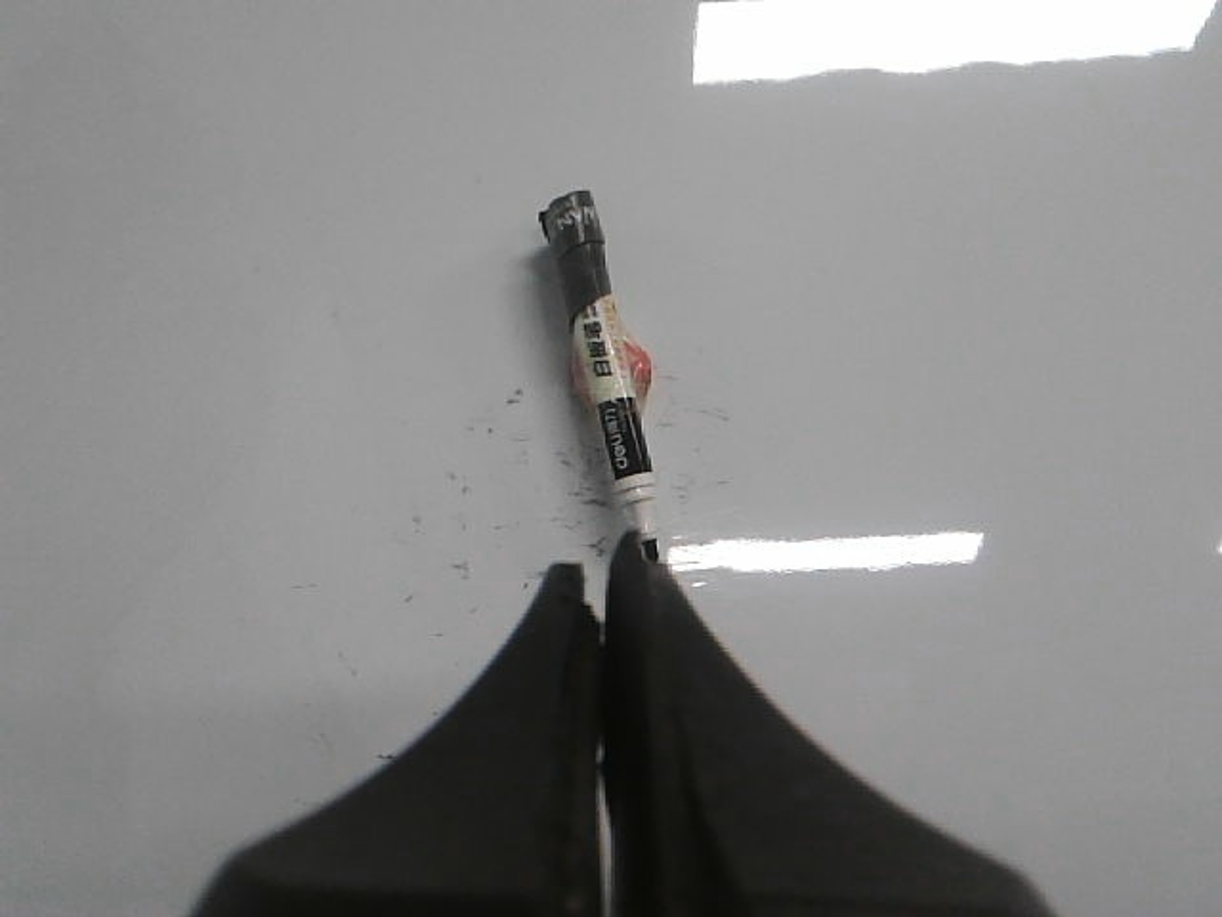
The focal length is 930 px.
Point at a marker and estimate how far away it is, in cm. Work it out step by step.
Location: (608, 362)
Opposite edges: (552, 201), (654, 493)
Apparent size = sqrt((654 - 552)^2 + (493 - 201)^2) = 309 px
Actual size ≈ 11.2 cm
Depth = focal length * actual size / apparent size = 930 * 11.2 / 309 = 33.7 cm
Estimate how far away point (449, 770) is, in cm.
7.2
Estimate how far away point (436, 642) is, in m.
0.335
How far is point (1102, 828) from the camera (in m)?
0.325
